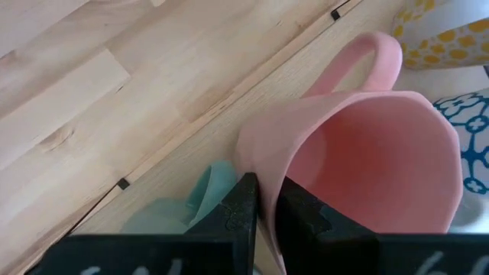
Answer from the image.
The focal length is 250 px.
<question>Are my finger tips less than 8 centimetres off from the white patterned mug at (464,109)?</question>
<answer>no</answer>
